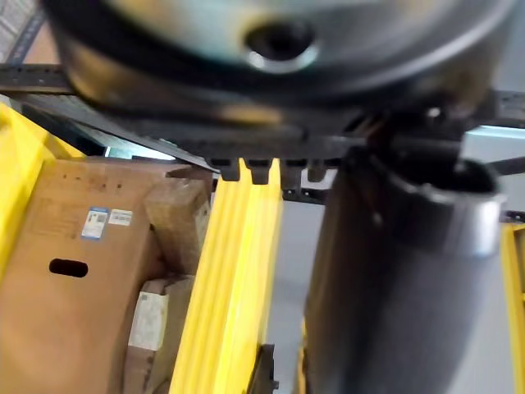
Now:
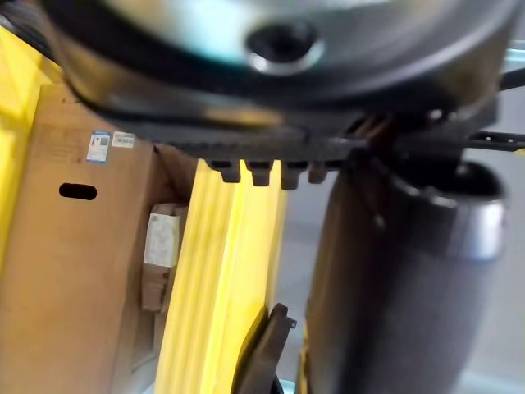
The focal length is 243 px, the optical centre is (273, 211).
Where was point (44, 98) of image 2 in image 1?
[45, 173]
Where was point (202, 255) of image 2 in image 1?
[197, 368]
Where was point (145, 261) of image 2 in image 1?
[130, 344]
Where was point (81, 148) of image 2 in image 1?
[77, 224]
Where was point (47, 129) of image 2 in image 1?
[44, 203]
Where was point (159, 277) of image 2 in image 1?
[143, 361]
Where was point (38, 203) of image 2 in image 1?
[25, 278]
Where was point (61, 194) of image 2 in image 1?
[50, 270]
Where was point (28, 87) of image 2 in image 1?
[30, 162]
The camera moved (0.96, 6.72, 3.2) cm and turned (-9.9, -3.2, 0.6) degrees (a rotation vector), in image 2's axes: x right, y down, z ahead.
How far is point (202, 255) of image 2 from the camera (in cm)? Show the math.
Same point in image 1: (197, 368)
Lens distortion: small
Corrected for the turn = (197, 368) rotated by (9.9, 3.2, -0.6) degrees = (219, 313)
Shift in y = 313 - 255 = 58 px
Pixels from centre = 313 - 211 = 102 px
Depth = (focal length * move down - pixels from centre * move ahead) / shift = (243 * 6.72 - 102 * 3.2) / 58 = (1632.96 - 326.4) / 58 = 1306.56 / 58 = 22.5 cm
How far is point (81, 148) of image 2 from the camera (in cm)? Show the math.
Same point in image 1: (77, 224)
Lens distortion: small
Corrected for the turn = (77, 224) rotated by (9.9, 3.2, -0.6) degrees = (98, 184)
Shift in y = 184 - 148 = 36 px
Pixels from centre = 184 - 211 = -27 px
Depth = (focal length * move down - pixels from centre * move ahead) / shift = (243 * 6.72 - (-27) * 3.2) / 36 = (1632.96 - (-86.4)) / 36 = 1719.36 / 36 = 47.8 cm
